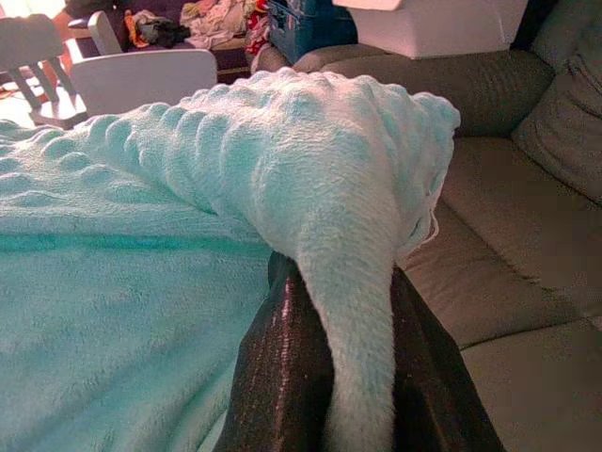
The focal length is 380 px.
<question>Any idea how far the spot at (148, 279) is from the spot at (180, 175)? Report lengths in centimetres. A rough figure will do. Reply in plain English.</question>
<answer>The segment joining the spot at (148, 279) and the spot at (180, 175) has a length of 3 centimeters.</answer>
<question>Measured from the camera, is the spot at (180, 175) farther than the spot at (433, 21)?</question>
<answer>No</answer>
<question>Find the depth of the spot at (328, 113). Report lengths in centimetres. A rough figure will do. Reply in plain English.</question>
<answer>The range from the camera to the spot at (328, 113) is 9 centimeters.</answer>
